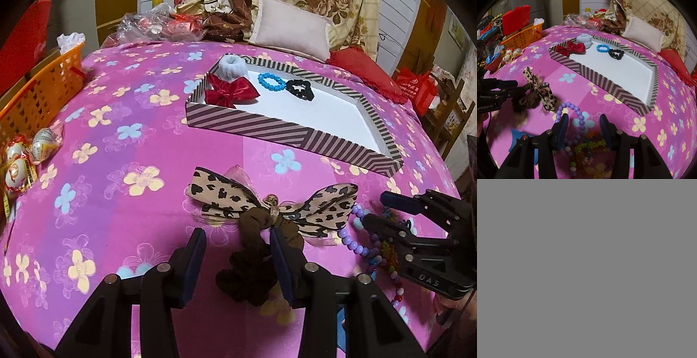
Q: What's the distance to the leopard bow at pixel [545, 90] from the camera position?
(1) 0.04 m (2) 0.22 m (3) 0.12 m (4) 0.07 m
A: 3
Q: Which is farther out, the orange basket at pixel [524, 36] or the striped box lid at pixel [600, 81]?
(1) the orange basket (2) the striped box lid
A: 1
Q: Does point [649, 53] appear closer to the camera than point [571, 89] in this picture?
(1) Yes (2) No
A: 2
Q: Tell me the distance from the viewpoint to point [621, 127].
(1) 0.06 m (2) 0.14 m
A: 2
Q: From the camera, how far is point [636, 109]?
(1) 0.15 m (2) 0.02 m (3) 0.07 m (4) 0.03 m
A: 1
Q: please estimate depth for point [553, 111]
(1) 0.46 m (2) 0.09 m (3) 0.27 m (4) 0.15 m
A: 4
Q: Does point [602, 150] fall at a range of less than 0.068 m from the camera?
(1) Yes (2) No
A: 2
